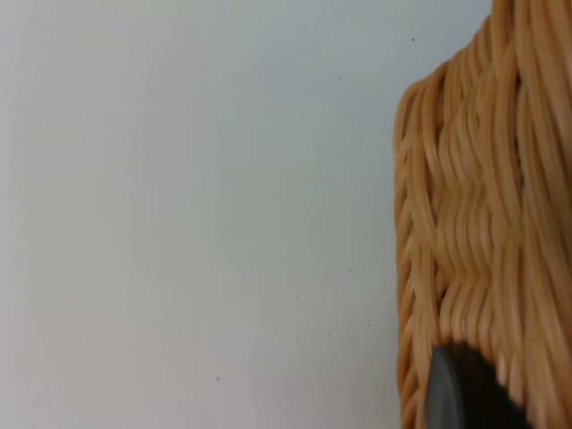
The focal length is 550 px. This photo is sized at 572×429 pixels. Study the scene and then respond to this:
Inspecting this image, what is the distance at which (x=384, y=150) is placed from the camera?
10.06 inches

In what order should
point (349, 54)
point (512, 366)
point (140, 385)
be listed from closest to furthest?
point (512, 366), point (140, 385), point (349, 54)

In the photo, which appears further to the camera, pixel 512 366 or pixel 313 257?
pixel 313 257

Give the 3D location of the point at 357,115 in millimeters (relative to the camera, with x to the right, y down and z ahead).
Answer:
(31, -50, 252)

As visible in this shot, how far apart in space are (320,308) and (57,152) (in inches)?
4.70

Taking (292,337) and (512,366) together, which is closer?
(512,366)

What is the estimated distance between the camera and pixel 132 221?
8.02 inches

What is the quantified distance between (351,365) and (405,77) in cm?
14.0

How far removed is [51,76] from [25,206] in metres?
0.047

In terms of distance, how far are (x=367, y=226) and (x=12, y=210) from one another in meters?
0.142

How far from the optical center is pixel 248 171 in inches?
8.90

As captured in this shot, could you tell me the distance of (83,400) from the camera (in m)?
0.190

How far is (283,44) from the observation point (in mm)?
241

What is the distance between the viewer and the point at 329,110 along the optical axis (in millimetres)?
246

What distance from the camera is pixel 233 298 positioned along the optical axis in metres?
0.218

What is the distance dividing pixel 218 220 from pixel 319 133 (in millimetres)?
61

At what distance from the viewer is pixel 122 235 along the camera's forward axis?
7.93 inches

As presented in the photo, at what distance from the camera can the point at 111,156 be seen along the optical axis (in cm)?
20.3

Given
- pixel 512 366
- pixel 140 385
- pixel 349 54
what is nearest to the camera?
pixel 512 366

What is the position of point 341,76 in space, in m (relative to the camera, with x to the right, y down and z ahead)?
(0.024, -0.068, 0.252)

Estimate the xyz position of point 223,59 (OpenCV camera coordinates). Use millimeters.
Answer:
(-27, -68, 227)

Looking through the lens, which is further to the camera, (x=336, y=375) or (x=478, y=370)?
(x=336, y=375)
